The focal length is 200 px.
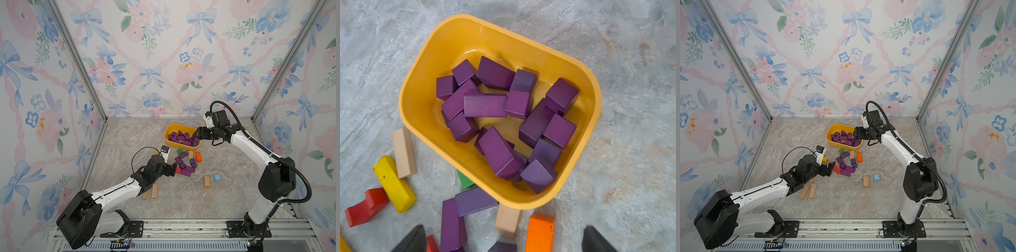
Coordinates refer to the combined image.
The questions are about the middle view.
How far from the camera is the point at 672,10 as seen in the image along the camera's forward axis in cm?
24.6

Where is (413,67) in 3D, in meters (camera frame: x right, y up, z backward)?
(-0.124, 0.072, -0.261)

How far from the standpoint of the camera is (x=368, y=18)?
41.8 cm

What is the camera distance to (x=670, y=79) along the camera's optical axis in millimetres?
233

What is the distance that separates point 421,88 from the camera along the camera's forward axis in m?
0.277

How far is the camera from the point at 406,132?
0.331 metres

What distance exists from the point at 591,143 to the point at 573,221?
0.089 metres

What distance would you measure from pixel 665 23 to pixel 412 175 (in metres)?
0.399

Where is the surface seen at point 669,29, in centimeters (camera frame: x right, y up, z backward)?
(19.9, 11.1, -24.3)

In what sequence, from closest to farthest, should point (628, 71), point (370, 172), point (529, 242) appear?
point (529, 242) → point (628, 71) → point (370, 172)

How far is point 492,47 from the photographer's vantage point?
291mm

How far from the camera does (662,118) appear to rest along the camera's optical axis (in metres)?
0.228

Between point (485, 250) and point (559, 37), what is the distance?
290 mm

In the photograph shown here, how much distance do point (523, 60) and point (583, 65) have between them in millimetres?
88

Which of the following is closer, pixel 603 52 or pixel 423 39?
pixel 603 52

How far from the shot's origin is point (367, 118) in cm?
36.6

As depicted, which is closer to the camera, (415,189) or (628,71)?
(628,71)
